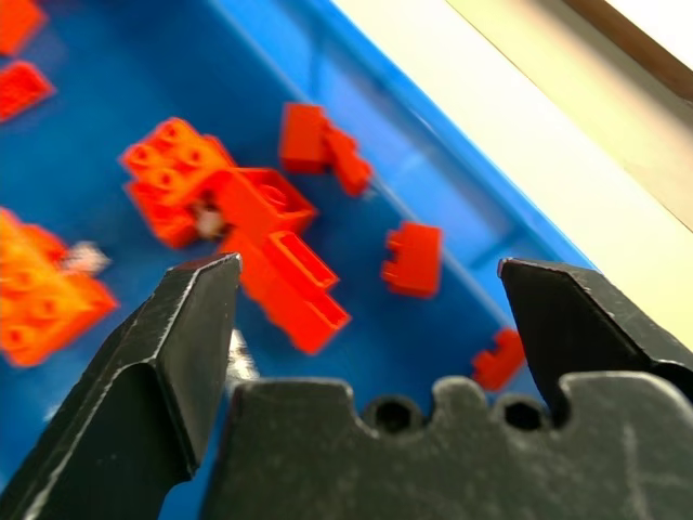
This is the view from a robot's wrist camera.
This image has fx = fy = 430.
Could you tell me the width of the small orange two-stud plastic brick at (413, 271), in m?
0.020 metres.
